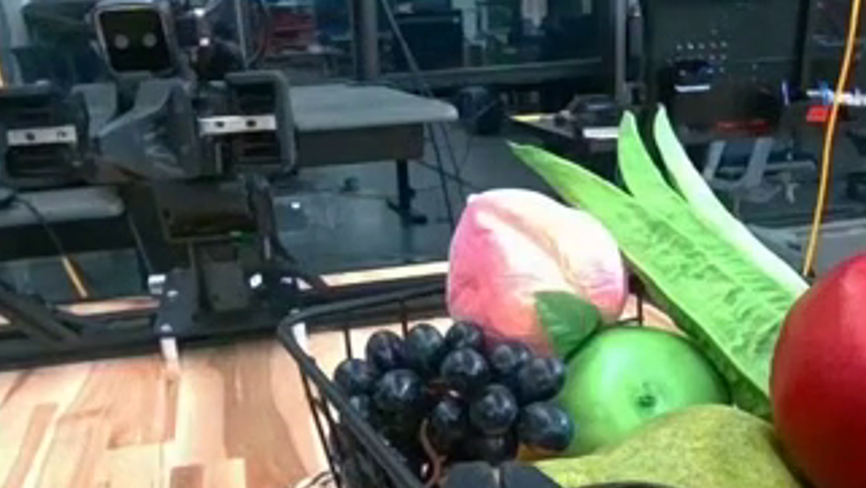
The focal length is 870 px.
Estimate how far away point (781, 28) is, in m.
2.288
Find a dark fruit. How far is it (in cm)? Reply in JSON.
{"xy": [495, 411], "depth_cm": 30.8}
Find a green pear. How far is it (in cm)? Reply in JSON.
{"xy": [705, 451], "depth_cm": 24.5}
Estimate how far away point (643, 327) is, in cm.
34.9
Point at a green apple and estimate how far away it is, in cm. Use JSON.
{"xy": [643, 376], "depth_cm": 32.4}
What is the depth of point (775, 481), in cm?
24.2
